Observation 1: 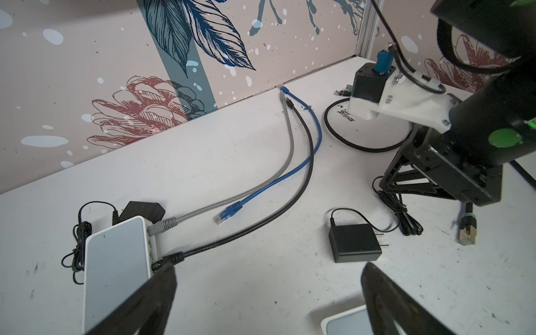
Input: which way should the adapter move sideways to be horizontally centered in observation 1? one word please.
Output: left
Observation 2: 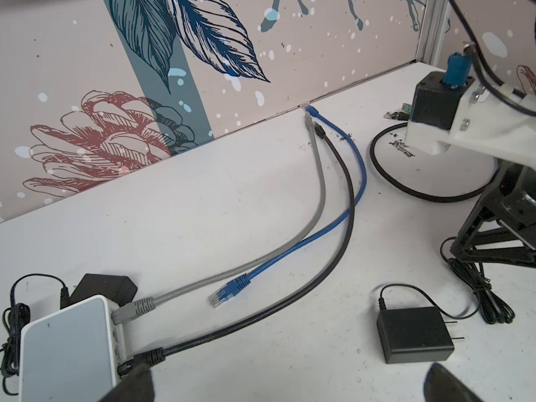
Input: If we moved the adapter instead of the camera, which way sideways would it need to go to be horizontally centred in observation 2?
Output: left
